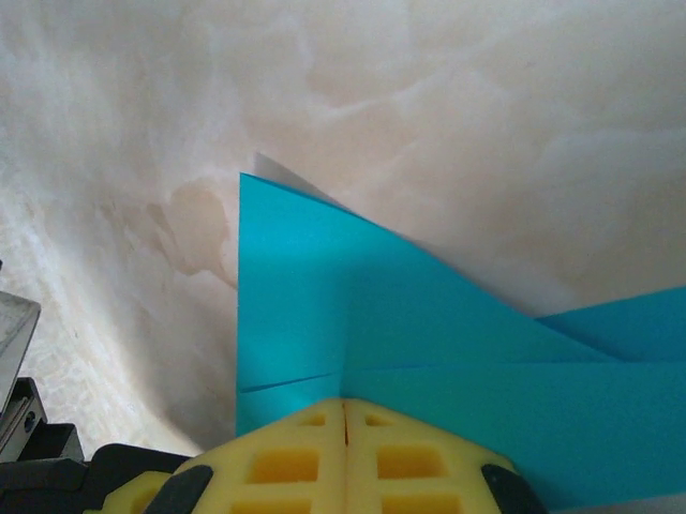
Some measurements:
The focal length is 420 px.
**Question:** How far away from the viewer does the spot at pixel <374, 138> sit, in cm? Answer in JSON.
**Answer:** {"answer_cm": 6.7}

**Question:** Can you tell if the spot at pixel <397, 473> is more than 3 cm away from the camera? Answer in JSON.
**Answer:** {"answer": true}

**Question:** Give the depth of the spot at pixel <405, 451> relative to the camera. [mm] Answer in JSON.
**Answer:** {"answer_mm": 71}

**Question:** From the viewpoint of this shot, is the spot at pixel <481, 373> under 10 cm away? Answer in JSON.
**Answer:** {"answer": true}

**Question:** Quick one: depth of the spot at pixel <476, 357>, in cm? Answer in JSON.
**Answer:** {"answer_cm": 6.7}

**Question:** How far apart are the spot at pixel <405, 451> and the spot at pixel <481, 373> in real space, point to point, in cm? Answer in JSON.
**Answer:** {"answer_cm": 1.9}

